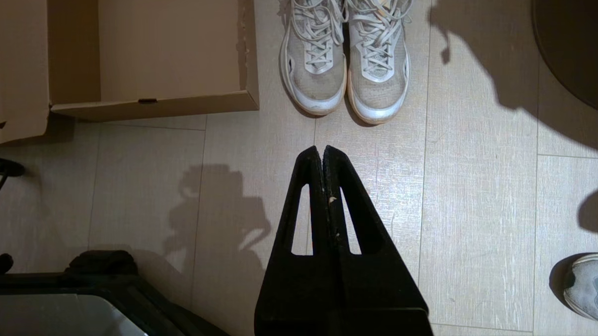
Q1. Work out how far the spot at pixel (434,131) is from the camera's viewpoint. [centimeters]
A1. 59.2cm

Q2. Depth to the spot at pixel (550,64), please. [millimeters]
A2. 592mm

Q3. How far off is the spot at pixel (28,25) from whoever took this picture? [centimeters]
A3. 51.0cm

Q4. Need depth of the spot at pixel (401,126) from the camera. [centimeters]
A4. 59.3cm

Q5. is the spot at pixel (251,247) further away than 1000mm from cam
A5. nope

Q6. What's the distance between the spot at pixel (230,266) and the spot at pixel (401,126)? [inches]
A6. 16.1in

